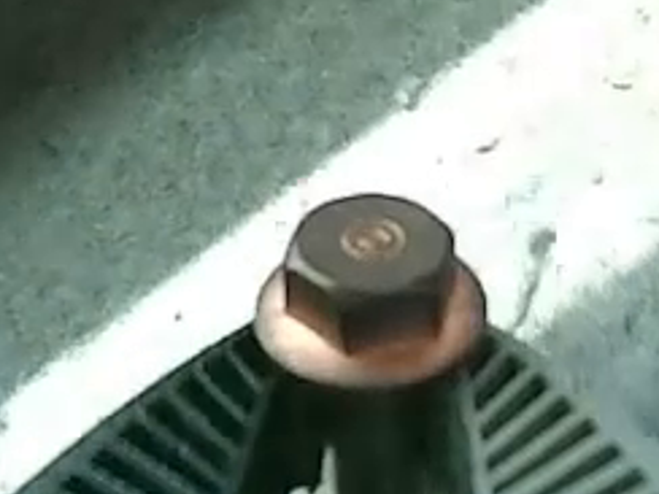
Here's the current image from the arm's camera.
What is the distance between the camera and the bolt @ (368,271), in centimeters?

10.9 centimeters.

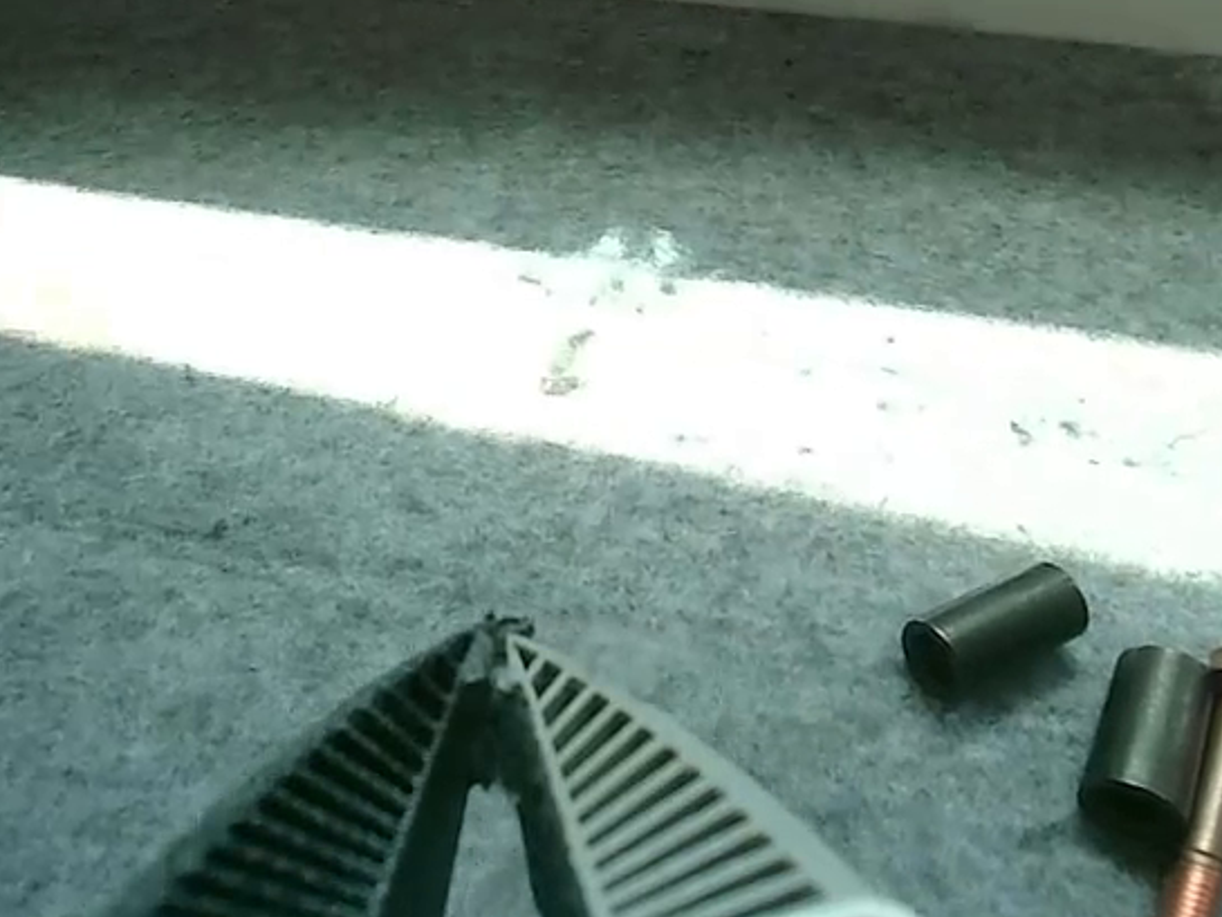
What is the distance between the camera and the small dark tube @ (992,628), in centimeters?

20.6 centimeters.

